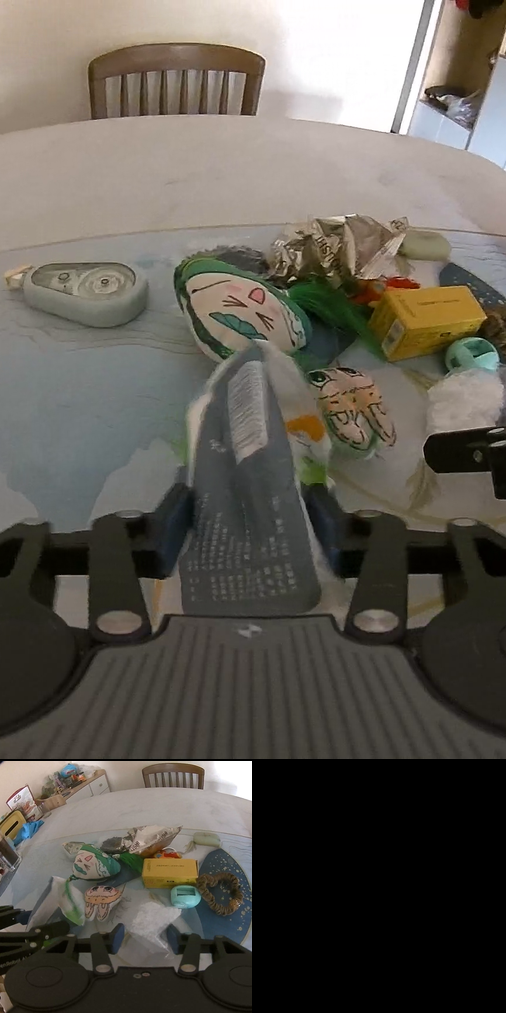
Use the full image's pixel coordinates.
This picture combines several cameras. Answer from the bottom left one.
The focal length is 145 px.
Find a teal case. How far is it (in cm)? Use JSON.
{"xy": [185, 897], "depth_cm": 17.0}
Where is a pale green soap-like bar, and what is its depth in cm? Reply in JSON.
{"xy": [207, 838], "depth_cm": 23.3}
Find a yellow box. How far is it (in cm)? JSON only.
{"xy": [169, 872], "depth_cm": 18.0}
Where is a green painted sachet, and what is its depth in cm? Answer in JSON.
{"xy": [91, 866], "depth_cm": 19.8}
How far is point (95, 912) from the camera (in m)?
0.170
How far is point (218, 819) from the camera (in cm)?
28.7
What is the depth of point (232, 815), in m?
0.296
